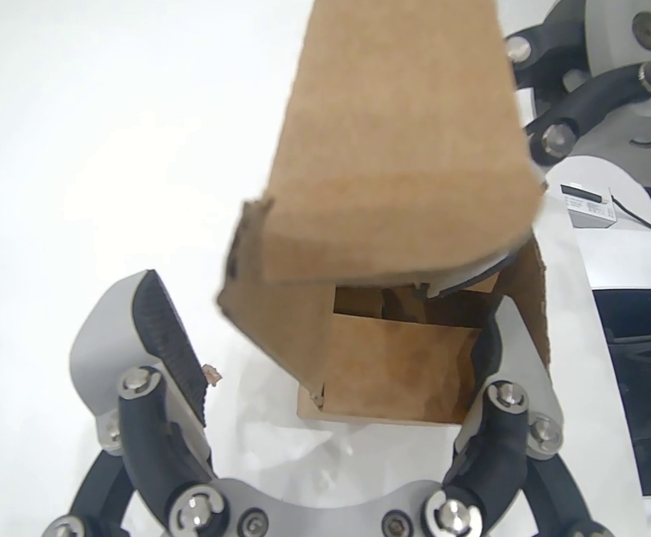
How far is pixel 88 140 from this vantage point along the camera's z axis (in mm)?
221

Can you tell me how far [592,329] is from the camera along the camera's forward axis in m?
0.211

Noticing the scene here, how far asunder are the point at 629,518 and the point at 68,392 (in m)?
0.300

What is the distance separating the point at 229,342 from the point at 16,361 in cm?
10.4

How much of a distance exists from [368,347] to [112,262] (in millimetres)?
158

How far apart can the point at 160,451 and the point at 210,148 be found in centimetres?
20.8

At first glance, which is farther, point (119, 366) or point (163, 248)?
point (163, 248)

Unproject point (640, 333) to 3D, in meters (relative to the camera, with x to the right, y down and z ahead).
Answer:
(0.607, 0.124, 0.623)

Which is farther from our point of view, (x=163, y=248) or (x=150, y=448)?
(x=163, y=248)

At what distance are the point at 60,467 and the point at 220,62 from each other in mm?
285

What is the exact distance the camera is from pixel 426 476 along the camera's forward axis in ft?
0.532

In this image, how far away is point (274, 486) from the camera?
0.151 metres

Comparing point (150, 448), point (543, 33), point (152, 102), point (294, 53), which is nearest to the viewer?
point (150, 448)

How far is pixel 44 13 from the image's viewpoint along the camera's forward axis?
10.62 inches

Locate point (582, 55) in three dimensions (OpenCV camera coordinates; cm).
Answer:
(7.3, -6.1, 9.5)

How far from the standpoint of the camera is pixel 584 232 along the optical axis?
0.608 metres

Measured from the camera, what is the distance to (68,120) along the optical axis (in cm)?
22.6

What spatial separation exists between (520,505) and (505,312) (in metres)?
0.128

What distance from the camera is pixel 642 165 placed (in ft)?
0.370

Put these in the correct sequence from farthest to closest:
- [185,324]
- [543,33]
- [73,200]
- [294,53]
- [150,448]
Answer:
1. [294,53]
2. [73,200]
3. [185,324]
4. [543,33]
5. [150,448]

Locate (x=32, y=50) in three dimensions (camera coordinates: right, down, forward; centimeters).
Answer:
(-22.2, -16.5, 24.9)

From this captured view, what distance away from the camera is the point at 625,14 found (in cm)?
8.8

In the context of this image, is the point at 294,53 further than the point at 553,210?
Yes
